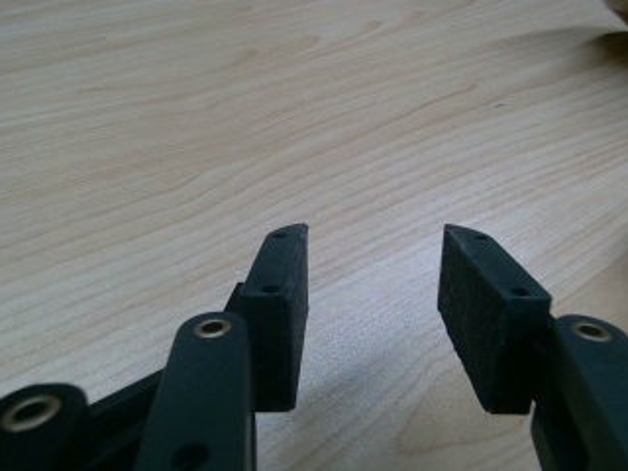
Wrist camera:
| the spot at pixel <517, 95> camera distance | 225 mm |
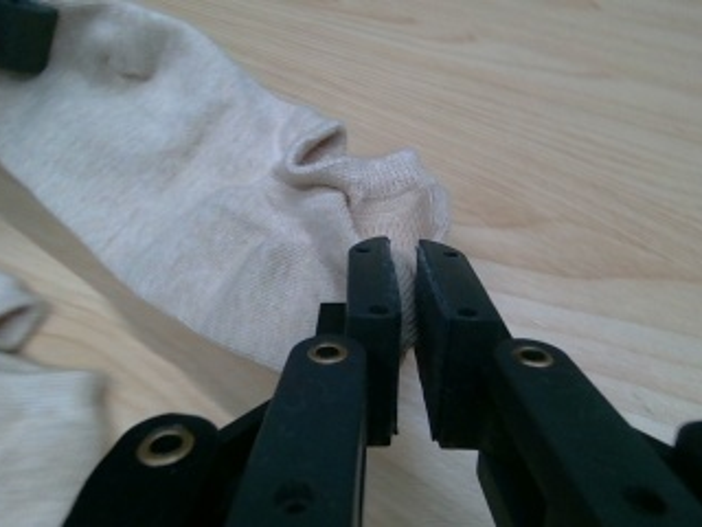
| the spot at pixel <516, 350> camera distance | 72 mm |
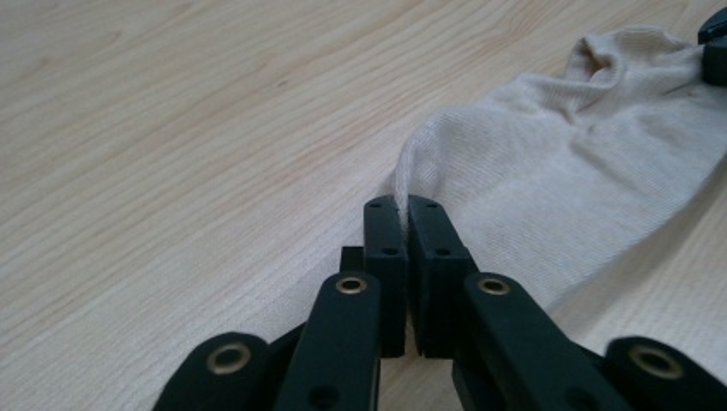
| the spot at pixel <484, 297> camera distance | 68 mm |
